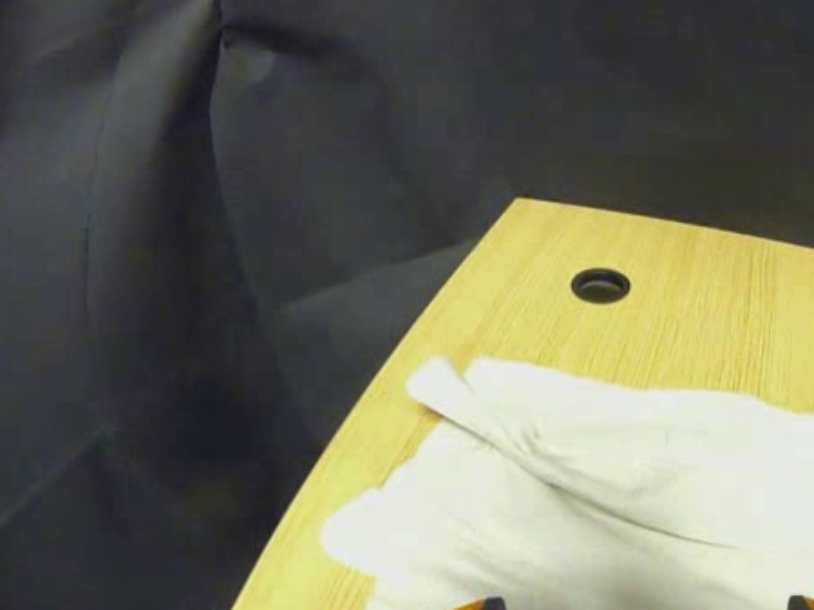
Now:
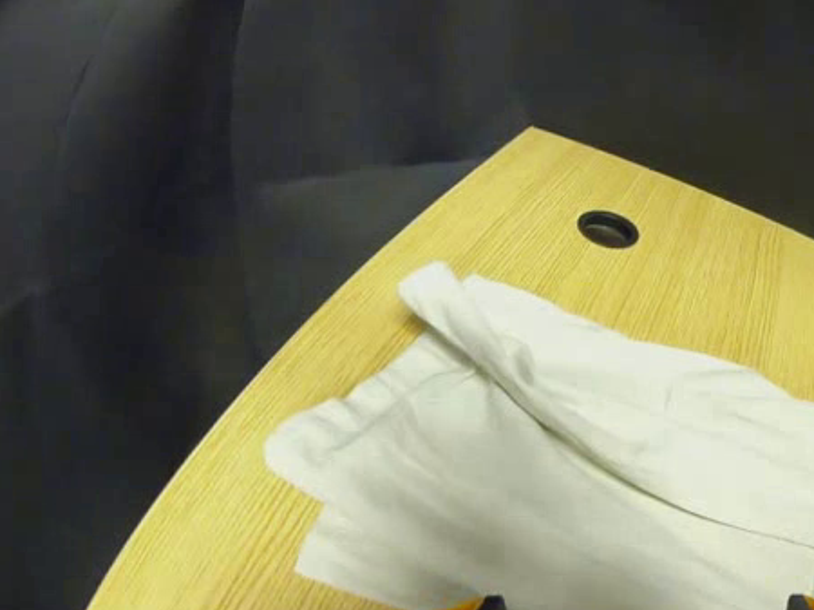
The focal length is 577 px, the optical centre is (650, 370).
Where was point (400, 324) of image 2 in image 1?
[420, 415]
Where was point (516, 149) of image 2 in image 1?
[505, 225]
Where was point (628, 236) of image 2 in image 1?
[621, 287]
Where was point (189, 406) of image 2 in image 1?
[268, 505]
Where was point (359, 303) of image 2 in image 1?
[385, 399]
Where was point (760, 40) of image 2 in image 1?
[690, 73]
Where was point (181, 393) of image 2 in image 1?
[259, 495]
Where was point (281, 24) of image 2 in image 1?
[256, 153]
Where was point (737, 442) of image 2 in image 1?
[738, 468]
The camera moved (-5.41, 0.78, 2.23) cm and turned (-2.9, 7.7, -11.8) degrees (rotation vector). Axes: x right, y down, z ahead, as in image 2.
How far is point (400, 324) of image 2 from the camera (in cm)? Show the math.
Match in image 1: (420, 415)
Lens distortion: too large to triangulate
Depth by eye ≈ 31.2 cm
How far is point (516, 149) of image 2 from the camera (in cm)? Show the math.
Match in image 1: (505, 225)
Lens distortion: too large to triangulate
Depth by eye ≈ 50.1 cm
